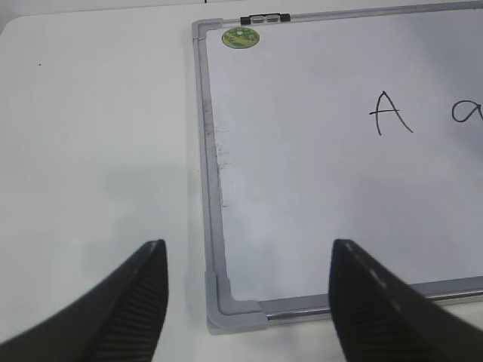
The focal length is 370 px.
Specify the displacement of the fingertips to the grey frame strip, resolved along the gripper's left-right, up-down and forward-back axes. A rough figure will do.
Answer:
Left: 1 cm, down: 13 cm and forward: 12 cm
